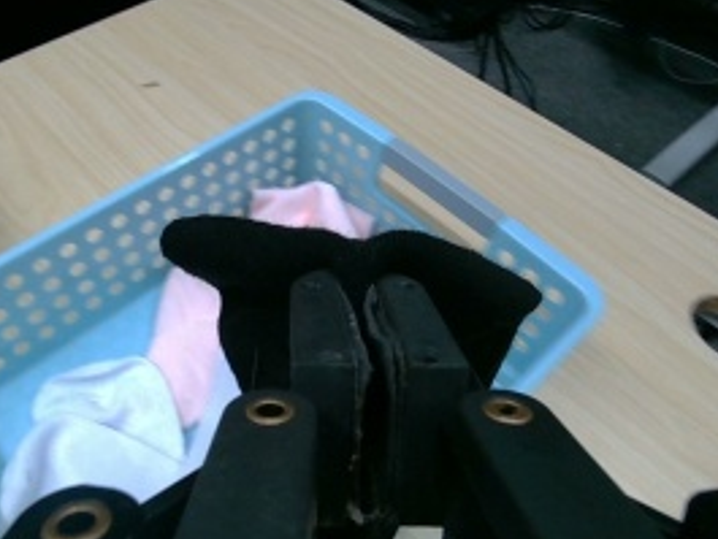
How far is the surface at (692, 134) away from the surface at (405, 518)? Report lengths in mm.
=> About 1626 mm.
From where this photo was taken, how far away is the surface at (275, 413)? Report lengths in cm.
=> About 7.2 cm.
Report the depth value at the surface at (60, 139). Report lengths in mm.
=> About 429 mm.
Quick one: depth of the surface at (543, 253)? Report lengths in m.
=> About 0.300 m.
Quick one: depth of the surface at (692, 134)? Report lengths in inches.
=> About 57.8 in.
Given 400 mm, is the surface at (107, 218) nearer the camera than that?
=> Yes.
